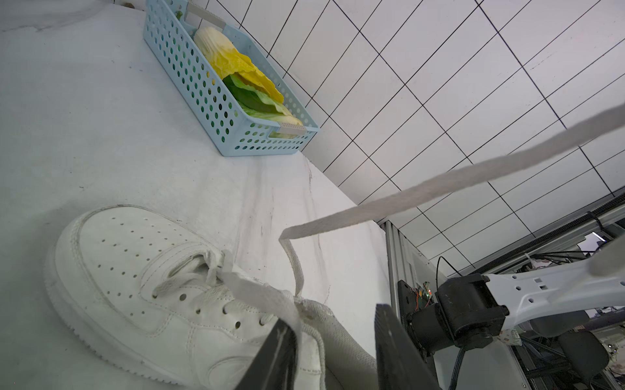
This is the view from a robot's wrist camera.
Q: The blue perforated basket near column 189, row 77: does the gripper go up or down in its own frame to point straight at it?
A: up
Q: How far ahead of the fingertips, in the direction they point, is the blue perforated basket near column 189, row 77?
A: roughly 307 millimetres
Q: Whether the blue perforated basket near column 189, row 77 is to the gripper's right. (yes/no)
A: no
